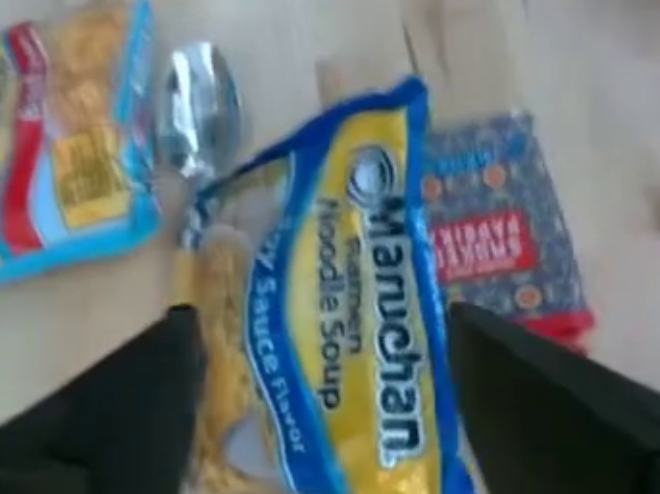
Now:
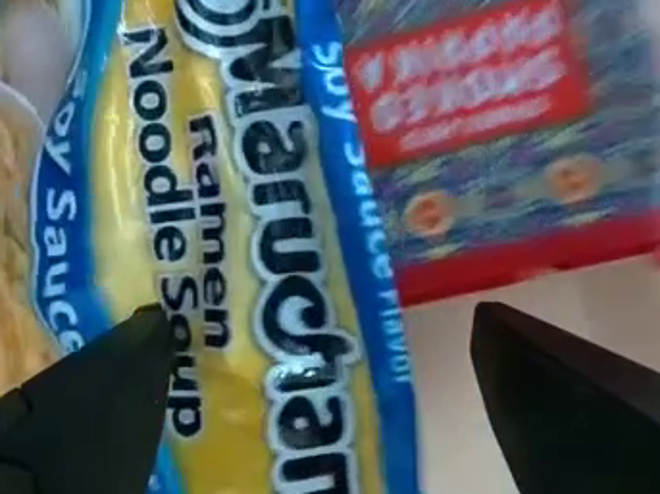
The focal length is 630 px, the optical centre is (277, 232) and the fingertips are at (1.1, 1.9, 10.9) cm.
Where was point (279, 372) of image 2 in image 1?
[382, 370]
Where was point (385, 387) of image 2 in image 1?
[438, 382]
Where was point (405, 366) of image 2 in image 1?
[448, 370]
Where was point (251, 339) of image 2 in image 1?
[371, 352]
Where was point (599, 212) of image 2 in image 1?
[543, 313]
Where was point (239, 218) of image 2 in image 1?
[368, 288]
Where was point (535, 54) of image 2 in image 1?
[510, 238]
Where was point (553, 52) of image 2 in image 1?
[519, 238]
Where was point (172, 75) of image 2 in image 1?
[339, 219]
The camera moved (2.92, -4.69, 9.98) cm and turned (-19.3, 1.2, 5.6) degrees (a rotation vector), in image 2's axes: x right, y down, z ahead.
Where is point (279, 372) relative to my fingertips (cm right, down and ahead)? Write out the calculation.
Same point in image 1: (382, 370)
Lens distortion: small
With the camera's turn undone = (382, 370) rotated by (19.3, -1.2, -5.6) degrees = (369, 145)
Disparity in y = 145 - 372 = -227 px
Pixels from centre = 145 - 232 = -87 px
Depth = (focal length × move down - pixels from centre × move ahead) / disparity = (630 × (-4.69) - (-87) × 9.98) / (-227) = (-2954.7 - (-868.26)) / (-227) = -2086.44 / (-227) = 9.2 cm
Right of the camera = (x - centre x) × depth / focal length = (279 - 277) × 9.2 / 630 = 0.0 cm
Down from the camera = (y - centre y) × depth / focal length = (372 - 232) × 9.2 / 630 = 2.0 cm
Offset = (right, down, depth) - fingertips = (0.0, 2.0, 9.2) - (1.1, 1.9, 10.9) = (-1.1, 0.1, -1.7) cm
Would closing now pinch that exact spot? yes
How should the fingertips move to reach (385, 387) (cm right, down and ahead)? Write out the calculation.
Same point in image 1: (438, 382)
Lens distortion: small
With the camera's turn undone = (438, 382) rotated by (19.3, -1.2, -5.6) degrees = (424, 152)
Disparity in y = 152 - 387 = -235 px
Pixels from centre = 152 - 232 = -80 px
Depth = (focal length × move down - pixels from centre × move ahead) / disparity = (630 × (-4.69) - (-80) × 9.98) / (-235) = (-2954.7 - (-798.4)) / (-235) = -2156.3 / (-235) = 9.2 cm
Right of the camera = (x - centre x) × depth / focal length = (385 - 277) × 9.2 / 630 = 1.6 cm
Down from the camera = (y - centre y) × depth / focal length = (387 - 232) × 9.2 / 630 = 2.3 cm
Offset = (right, down, depth) - fingertips = (1.6, 2.3, 9.2) - (1.1, 1.9, 10.9) = (0.5, 0.4, -1.7) cm
Would closing now pinch that exact spot? yes
